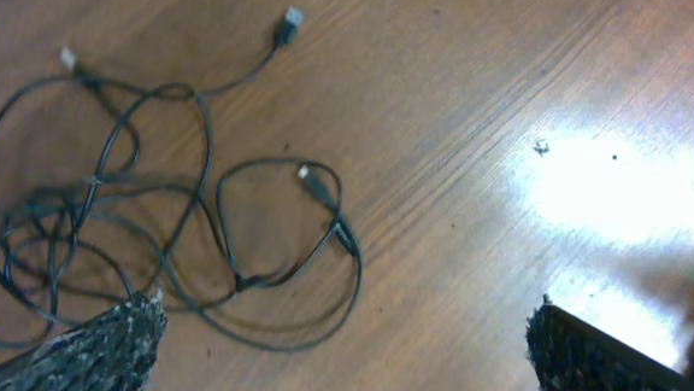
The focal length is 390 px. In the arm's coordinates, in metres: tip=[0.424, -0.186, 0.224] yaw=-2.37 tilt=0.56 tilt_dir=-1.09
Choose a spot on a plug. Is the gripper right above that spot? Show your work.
Plug: pixel (292, 21)
Spot straight below the gripper: (300, 247)
Error right in the picture ≈ -0.012 m
Error up in the picture ≈ 0.188 m
Picture right, in the arm's axes = (cos(yaw), sin(yaw)) = (cos(-2.37), sin(-2.37)) = (-0.717, -0.697)
Picture up, in the arm's axes = (-sin(yaw), cos(yaw)) = (0.697, -0.717)
Move = error right × picture right + error up × picture up = -0.012 × (-0.717, -0.697) + 0.188 × (0.697, -0.717) = (0.140, -0.126) m
Target = tip + move = (0.424, -0.186) + (0.140, -0.126) = (0.564, -0.312) m
Distance to move = √(0.140² + (-0.126)²) = 0.188 m
Lined up (within 0.02 m)? 0.188 ≥ 0.02, so no
